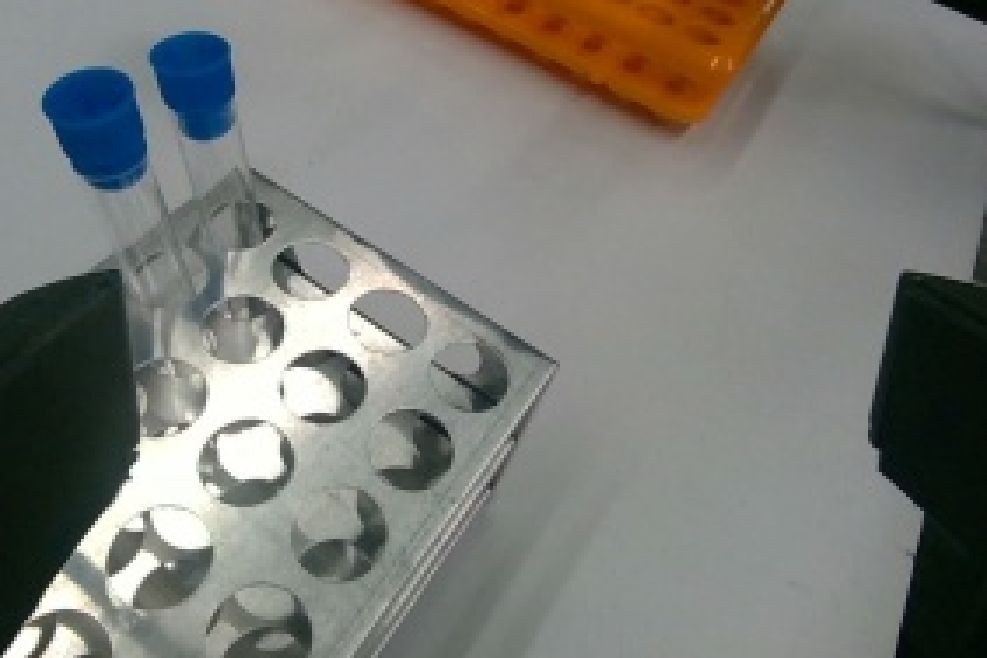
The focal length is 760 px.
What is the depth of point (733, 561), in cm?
23.2
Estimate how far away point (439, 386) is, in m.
0.17
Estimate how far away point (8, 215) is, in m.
0.27
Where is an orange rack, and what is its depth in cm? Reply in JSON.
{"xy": [642, 5], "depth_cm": 34.7}
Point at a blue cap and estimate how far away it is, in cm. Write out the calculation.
Position in the image: (190, 57)
Opposite edges: (192, 33), (192, 134)
Size in pixels = 134 - 33 = 101 px
Actual size ~ 2.1 cm
Distance from the camera = focal length * actual size / size in pixels = 760 * 2.1 / 101 = 15.8 cm
